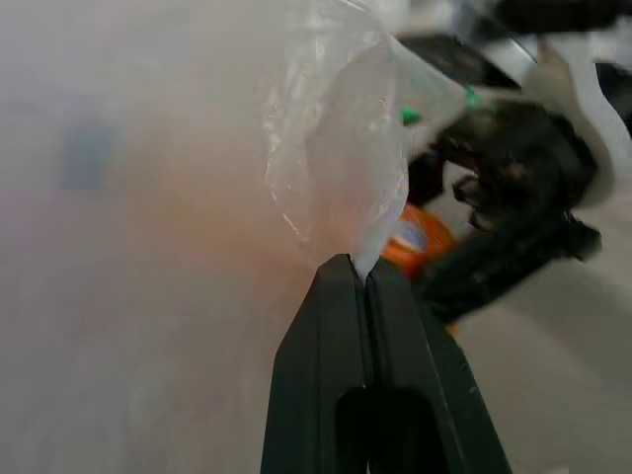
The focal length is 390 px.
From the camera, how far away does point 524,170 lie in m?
0.13

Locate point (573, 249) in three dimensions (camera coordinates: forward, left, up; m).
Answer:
(0.139, -0.093, -0.004)

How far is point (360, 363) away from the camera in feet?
0.20

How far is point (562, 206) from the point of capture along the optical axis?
13.5cm

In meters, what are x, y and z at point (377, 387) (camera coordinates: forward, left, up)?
(0.061, -0.010, -0.023)

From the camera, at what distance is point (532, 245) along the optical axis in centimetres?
13.5

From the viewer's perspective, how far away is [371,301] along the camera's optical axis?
0.07 metres

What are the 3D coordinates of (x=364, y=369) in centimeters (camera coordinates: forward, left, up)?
(6.1, -0.8, -2.1)

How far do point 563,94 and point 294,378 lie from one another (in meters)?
0.13

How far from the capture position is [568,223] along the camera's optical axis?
0.14 m

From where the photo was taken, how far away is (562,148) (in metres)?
0.13

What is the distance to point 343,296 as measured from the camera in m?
0.07

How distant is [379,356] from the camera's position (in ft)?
0.21
